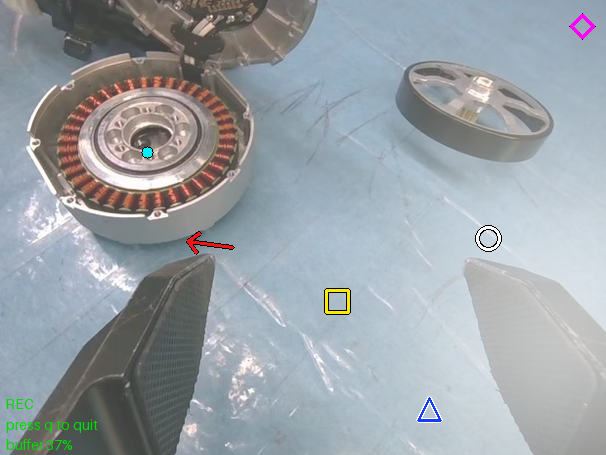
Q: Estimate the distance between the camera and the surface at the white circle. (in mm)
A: 199 millimetres
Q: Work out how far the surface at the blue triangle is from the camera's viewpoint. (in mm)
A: 157 millimetres
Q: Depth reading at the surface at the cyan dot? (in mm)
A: 164 millimetres
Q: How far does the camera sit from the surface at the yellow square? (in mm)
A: 173 millimetres
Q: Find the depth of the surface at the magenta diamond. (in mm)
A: 305 millimetres
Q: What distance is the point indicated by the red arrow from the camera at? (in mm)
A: 176 millimetres
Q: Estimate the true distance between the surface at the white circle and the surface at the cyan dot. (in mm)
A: 171 millimetres
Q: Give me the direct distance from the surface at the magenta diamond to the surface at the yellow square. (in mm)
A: 311 millimetres
